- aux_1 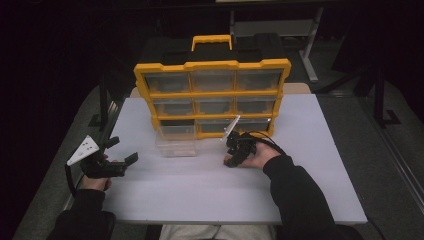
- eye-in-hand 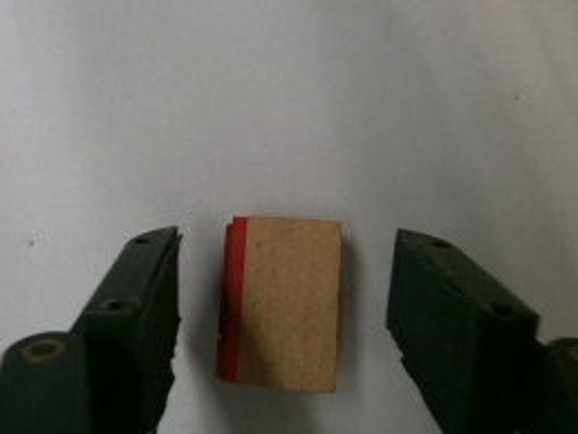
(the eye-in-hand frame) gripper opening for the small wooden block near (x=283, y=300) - 2.5 cm
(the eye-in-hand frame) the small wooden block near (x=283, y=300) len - 3.5 cm
